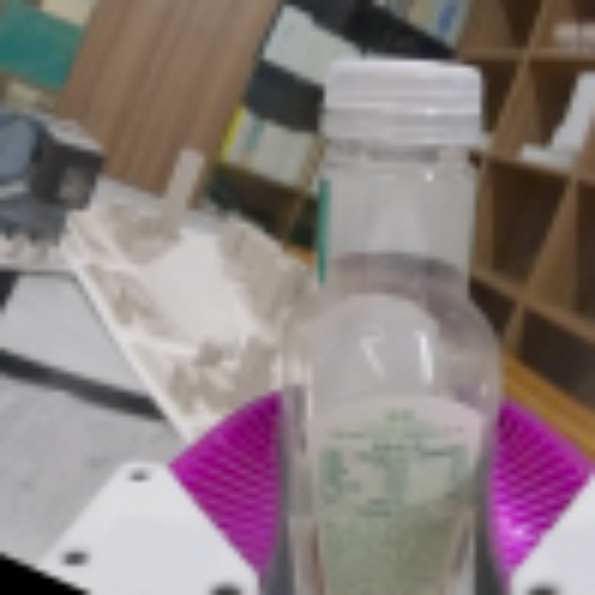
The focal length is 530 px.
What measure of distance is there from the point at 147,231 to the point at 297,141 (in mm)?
1460

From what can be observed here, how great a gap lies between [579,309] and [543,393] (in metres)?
0.688

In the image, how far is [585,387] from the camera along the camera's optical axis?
2048 millimetres

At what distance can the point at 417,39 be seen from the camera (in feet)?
8.498

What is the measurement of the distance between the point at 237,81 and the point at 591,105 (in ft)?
4.891

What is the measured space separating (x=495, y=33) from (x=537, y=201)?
3.226 ft

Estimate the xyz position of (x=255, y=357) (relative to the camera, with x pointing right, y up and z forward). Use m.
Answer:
(-0.050, -0.072, 0.618)

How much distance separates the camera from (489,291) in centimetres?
236.7

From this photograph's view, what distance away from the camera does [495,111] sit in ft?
8.400

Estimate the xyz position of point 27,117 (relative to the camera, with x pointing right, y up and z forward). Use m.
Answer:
(-0.396, 0.230, 0.646)

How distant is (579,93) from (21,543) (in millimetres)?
2057

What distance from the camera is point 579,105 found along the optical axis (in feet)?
5.402

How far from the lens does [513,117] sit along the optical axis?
2.036m

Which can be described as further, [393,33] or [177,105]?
[393,33]

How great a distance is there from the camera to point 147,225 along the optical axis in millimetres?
1089

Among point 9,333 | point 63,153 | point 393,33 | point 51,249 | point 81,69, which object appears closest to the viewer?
point 9,333

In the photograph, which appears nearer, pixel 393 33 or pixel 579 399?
pixel 579 399

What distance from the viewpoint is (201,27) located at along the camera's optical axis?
79.95 inches

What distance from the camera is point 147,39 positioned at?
6.510 ft

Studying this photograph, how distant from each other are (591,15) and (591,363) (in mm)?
1659

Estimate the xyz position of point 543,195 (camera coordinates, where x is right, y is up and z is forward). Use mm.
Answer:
(1126, 443, 2195)

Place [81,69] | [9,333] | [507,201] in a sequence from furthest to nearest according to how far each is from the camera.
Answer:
[507,201] > [81,69] > [9,333]

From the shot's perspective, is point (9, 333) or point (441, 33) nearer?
point (9, 333)
